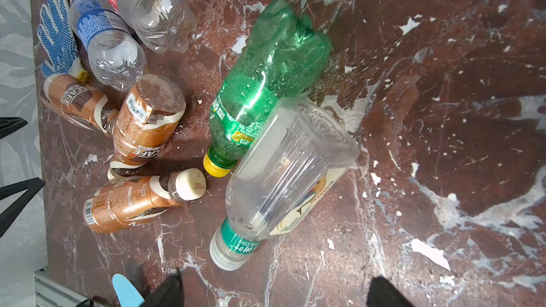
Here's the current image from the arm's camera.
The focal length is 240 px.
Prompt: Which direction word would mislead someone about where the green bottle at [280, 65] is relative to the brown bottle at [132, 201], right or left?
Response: left

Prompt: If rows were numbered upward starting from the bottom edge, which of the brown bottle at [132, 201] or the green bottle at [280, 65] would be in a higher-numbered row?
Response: the green bottle

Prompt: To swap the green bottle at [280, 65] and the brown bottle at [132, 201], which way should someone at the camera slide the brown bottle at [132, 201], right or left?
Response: right

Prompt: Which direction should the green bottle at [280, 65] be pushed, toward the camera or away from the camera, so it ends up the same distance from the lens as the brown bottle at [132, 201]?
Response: away from the camera

